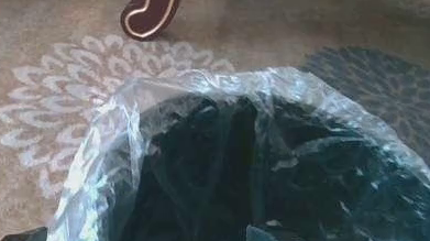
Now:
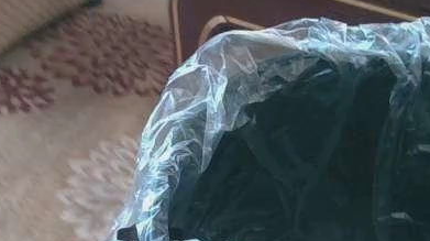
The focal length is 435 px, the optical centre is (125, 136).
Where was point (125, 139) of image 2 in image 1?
[88, 39]
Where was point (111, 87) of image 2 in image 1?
out of view
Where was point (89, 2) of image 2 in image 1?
out of view
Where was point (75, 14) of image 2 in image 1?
out of view
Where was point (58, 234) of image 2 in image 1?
out of view
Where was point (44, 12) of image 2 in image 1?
out of view
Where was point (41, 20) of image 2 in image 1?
out of view
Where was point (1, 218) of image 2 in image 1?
out of view
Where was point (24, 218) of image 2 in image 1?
out of view
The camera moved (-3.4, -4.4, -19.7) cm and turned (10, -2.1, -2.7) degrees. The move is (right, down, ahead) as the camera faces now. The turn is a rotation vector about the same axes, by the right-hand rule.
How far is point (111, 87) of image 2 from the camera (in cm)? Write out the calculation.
In image 1: out of view, so can't triangulate
Estimated depth ≈ 117.4 cm
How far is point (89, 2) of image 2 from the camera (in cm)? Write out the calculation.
In image 1: out of view, so can't triangulate
Estimated depth ≈ 158.4 cm
